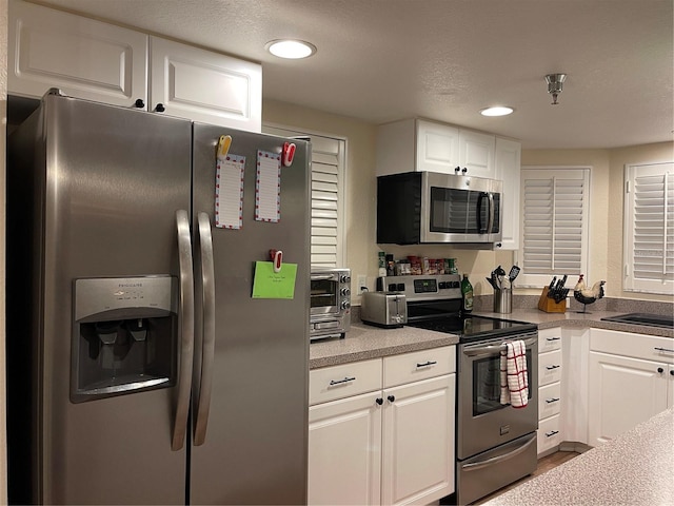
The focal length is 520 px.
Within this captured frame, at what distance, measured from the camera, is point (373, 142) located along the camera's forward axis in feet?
10.9

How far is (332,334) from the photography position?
2.57m

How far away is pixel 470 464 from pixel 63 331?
2.22 metres

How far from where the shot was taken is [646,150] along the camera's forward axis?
3895 mm

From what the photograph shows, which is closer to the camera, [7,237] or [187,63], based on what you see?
[7,237]

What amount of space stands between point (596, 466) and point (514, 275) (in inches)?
111

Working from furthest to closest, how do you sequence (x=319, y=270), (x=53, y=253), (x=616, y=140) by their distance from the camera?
(x=616, y=140)
(x=319, y=270)
(x=53, y=253)

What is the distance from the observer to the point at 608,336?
3.40m

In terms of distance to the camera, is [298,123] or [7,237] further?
[298,123]

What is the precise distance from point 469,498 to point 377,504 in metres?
0.65

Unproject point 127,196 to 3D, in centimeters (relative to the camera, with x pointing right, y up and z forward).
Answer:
(-61, 17, 151)

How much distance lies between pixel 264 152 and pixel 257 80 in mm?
551

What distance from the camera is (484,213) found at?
3.36 m

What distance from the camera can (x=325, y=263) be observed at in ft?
10.1

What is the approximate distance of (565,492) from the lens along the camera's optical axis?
98 centimetres

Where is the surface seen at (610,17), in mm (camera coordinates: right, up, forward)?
(929, 800, 1754)

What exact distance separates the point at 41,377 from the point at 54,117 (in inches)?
28.0

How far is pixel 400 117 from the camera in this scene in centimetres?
311

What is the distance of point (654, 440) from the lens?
124 cm

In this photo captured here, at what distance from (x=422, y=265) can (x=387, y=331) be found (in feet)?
2.64

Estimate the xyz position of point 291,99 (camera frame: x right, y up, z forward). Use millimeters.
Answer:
(-249, 832, 2803)

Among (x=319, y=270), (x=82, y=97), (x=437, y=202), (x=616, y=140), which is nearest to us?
(x=82, y=97)

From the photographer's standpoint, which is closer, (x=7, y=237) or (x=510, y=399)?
(x=7, y=237)
